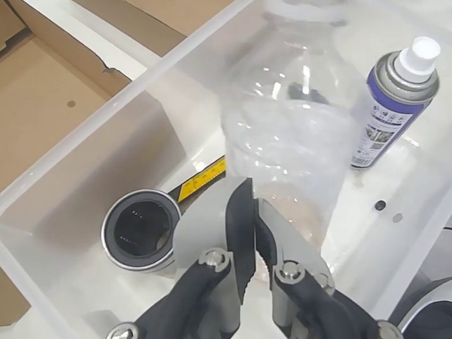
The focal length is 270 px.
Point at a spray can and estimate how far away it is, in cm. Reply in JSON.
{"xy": [404, 84], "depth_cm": 15.8}
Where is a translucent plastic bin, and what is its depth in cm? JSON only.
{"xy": [41, 229], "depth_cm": 17.5}
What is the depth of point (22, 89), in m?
0.298
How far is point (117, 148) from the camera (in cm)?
18.9
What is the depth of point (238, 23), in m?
0.203
